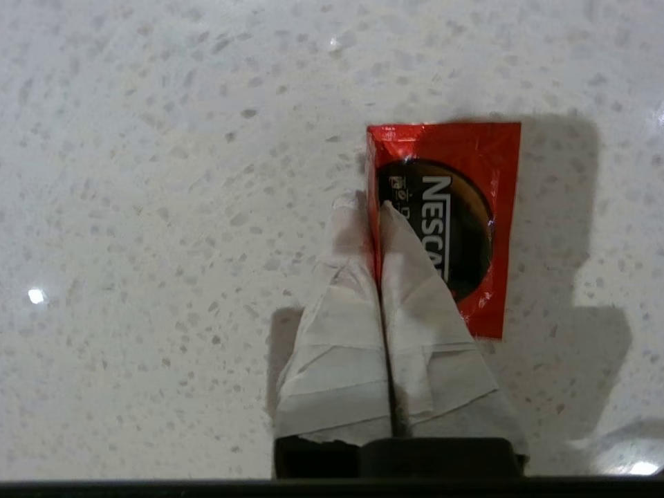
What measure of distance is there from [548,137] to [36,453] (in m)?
0.201

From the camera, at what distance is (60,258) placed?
134 millimetres

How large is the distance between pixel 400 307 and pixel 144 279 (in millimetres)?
84

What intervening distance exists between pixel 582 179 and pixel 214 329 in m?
0.117

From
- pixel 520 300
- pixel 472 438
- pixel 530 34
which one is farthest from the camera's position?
pixel 520 300

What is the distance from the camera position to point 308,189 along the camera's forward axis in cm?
12.6

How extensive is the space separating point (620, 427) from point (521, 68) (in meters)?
0.124

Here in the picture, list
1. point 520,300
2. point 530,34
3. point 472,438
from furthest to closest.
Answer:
point 520,300, point 530,34, point 472,438

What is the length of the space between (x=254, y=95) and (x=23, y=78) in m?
0.059

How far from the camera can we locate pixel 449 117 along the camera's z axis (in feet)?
0.384

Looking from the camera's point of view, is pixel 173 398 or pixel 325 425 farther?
pixel 173 398

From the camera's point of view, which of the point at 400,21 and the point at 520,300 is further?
the point at 520,300

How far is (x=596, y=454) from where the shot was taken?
0.154 metres

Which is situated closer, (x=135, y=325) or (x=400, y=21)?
(x=400, y=21)

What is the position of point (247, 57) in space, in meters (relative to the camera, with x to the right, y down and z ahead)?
(-0.021, -0.048, 0.112)

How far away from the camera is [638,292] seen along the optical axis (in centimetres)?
13.2

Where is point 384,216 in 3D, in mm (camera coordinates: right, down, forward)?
(14, -8, 115)

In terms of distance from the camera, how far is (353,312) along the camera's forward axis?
92 mm

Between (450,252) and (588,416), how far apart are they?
8.3 cm

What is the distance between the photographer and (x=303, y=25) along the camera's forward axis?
10.9cm

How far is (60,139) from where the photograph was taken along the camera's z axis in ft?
0.391

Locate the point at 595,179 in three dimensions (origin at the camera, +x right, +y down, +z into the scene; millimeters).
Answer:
(71, -19, 120)

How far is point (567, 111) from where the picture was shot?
114 mm
